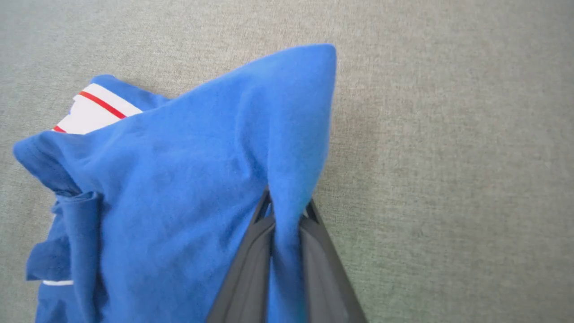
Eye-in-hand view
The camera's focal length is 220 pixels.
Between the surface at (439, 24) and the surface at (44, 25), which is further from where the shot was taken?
the surface at (44, 25)

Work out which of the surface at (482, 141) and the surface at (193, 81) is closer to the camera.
the surface at (482, 141)

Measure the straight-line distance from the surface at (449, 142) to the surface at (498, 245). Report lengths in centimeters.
roughly 7 centimeters

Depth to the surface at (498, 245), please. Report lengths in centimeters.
roughly 13 centimeters

